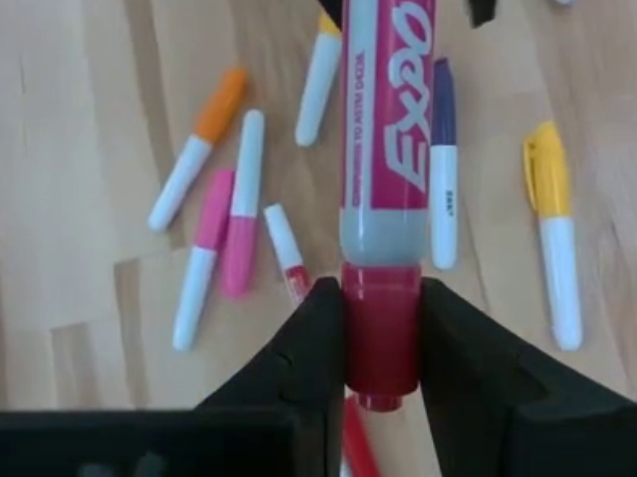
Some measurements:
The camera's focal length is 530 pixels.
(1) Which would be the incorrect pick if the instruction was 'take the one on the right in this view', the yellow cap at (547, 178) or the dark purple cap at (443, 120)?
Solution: The dark purple cap
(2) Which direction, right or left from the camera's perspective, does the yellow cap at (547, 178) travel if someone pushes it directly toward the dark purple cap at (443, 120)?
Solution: Left
